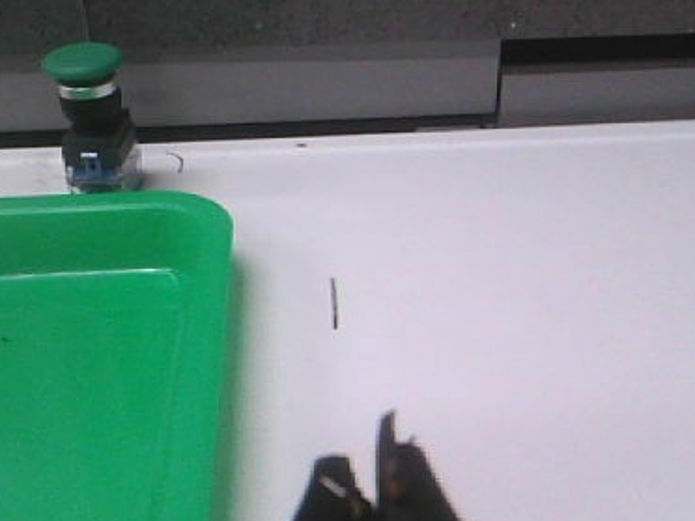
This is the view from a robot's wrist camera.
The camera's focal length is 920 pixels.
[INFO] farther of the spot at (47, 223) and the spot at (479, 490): the spot at (47, 223)
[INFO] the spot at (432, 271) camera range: 42.2cm
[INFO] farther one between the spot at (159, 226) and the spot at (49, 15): the spot at (49, 15)
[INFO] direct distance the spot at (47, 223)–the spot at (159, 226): 4.9cm
